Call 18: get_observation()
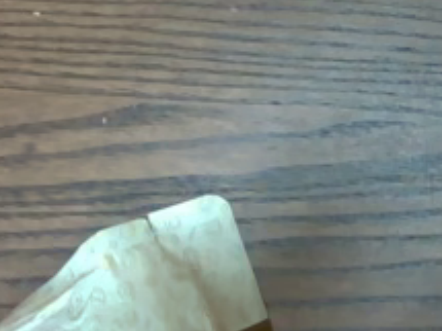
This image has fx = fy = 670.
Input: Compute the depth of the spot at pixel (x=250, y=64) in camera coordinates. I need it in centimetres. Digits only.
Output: 23.1
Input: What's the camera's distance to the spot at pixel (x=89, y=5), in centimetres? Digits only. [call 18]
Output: 24.1
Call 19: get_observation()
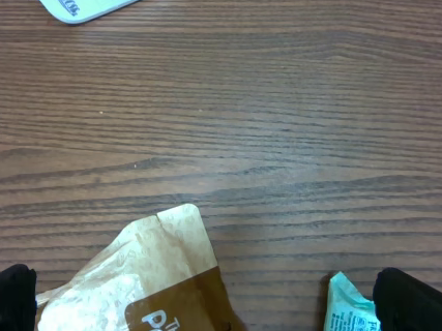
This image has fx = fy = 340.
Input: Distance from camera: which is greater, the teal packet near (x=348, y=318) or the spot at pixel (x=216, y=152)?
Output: spot at pixel (x=216, y=152)
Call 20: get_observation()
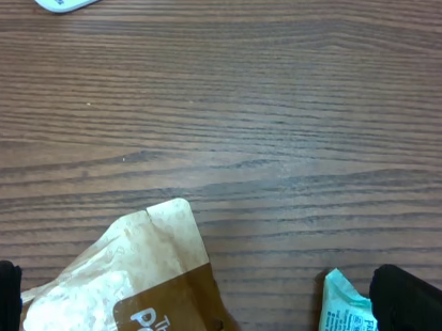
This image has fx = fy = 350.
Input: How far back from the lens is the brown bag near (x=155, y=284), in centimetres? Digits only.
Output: 19.6
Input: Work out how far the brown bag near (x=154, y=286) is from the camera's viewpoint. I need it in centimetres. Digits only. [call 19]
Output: 19.4
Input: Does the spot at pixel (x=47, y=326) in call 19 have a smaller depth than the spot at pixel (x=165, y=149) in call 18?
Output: yes
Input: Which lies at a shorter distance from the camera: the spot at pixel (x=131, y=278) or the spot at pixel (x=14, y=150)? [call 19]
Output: spot at pixel (x=131, y=278)
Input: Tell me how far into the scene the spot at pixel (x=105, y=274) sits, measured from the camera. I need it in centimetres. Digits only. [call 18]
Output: 20.8
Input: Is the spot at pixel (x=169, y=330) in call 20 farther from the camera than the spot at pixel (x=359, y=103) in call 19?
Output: no
